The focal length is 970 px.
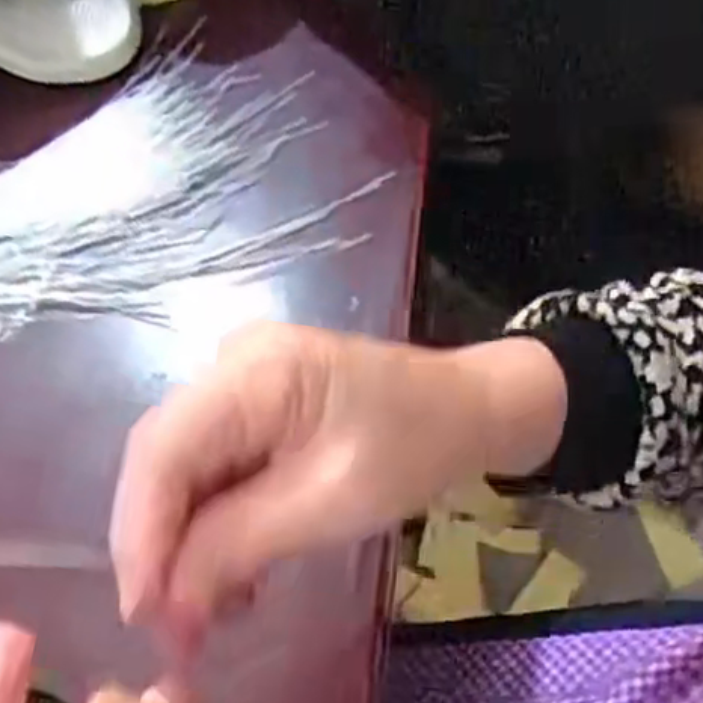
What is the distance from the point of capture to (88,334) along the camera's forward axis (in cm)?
51.9

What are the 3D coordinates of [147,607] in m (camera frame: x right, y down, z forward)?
(-0.050, 0.062, 0.245)

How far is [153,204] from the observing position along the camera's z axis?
1.800ft

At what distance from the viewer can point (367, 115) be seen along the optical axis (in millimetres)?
603

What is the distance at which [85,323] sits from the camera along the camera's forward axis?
0.516 metres

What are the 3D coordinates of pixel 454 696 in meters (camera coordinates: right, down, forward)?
(0.065, 0.212, 0.608)

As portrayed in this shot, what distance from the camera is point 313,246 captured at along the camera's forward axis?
1.730 feet

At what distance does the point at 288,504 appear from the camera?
0.845 ft

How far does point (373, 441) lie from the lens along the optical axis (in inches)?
10.40

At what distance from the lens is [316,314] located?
54.4 cm

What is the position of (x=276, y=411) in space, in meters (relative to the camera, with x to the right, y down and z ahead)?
(-0.019, 0.015, 0.257)

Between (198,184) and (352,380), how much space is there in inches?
12.79

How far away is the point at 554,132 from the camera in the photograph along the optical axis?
70.3cm

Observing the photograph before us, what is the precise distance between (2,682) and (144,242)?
341mm

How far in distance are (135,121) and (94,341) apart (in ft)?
0.448
